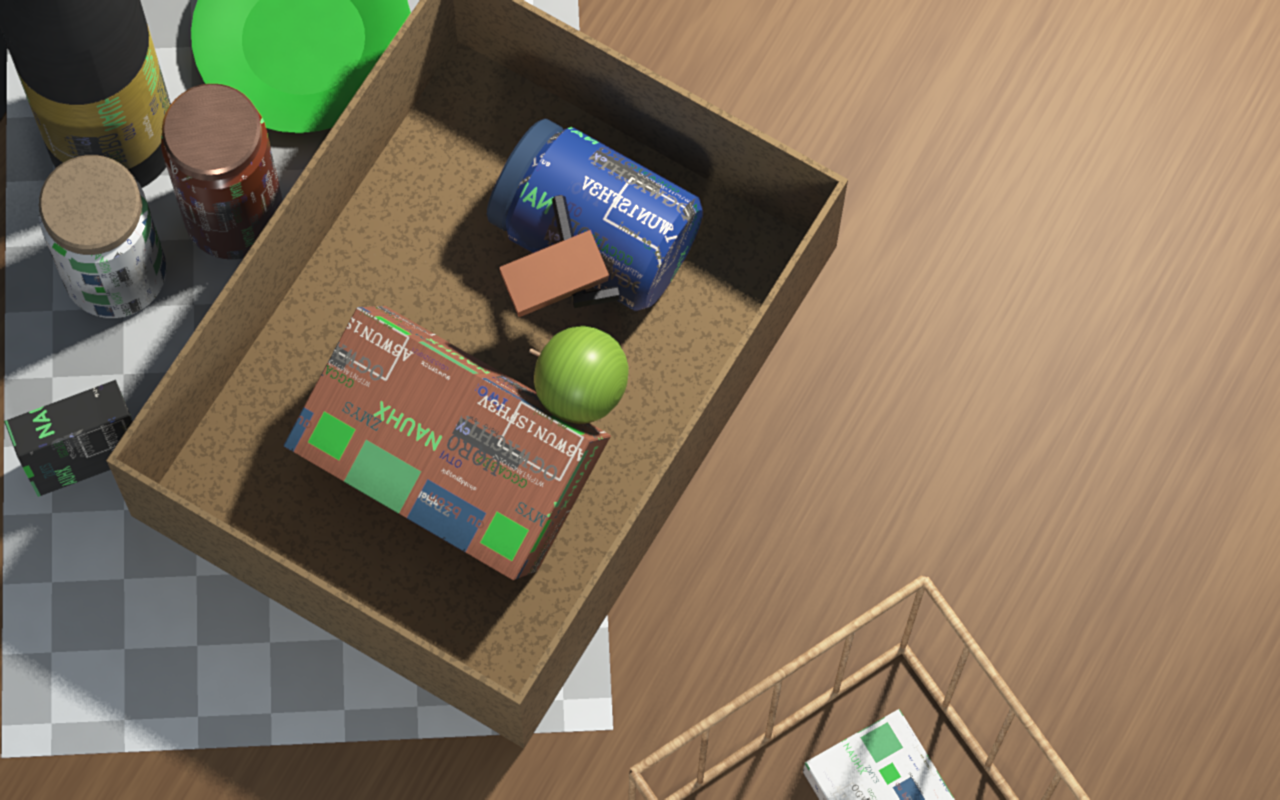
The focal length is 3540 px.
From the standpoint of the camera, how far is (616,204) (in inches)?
89.83

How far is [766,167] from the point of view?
2.301 metres

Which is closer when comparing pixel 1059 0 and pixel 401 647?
pixel 401 647

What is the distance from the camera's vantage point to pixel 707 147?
7.636ft

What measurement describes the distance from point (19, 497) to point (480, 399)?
0.321 meters

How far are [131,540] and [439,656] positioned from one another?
26.3 centimetres

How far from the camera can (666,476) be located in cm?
220.5

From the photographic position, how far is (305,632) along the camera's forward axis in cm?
228.0

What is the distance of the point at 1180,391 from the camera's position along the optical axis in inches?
92.03

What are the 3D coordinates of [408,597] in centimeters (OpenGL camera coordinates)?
(-15.0, -12.8, -228.5)

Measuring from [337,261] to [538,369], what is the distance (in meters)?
0.210

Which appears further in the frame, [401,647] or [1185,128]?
[1185,128]

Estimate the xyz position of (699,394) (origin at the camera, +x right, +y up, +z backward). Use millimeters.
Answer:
(39, 4, -2331)

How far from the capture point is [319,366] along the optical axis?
91.90 inches

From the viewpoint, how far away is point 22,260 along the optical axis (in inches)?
92.88

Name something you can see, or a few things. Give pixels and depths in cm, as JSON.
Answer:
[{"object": "box", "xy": [446, 441], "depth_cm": 223.2}]

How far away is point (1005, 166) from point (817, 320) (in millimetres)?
170

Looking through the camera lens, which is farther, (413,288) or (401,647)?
(413,288)
